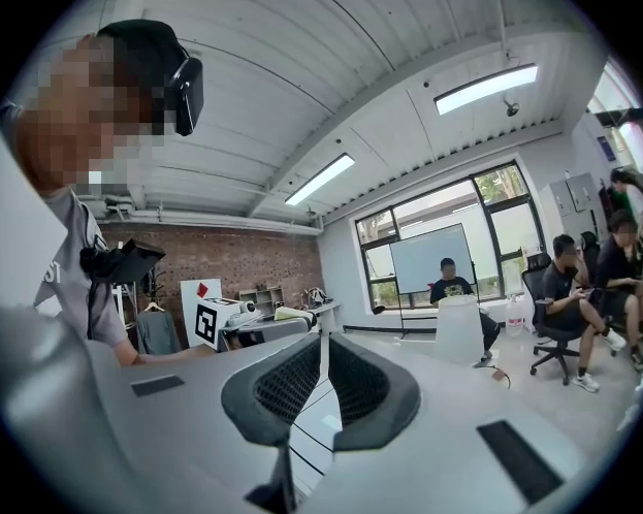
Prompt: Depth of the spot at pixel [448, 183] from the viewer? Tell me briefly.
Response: Measured from the camera, the spot at pixel [448, 183] is 225.8 cm away.

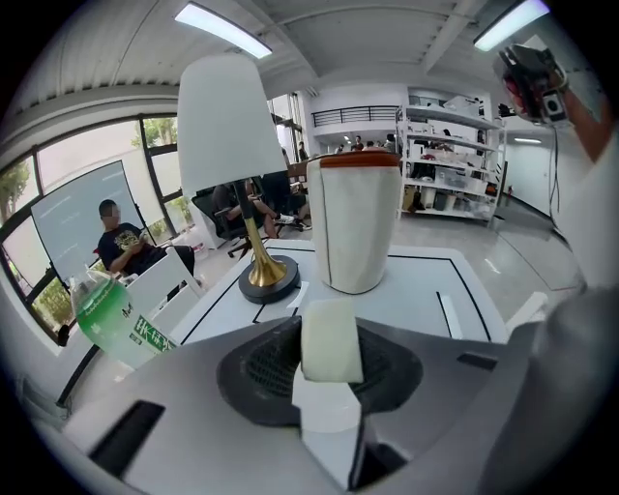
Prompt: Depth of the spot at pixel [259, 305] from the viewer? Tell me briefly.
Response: Measured from the camera, the spot at pixel [259, 305] is 26.1 cm away.

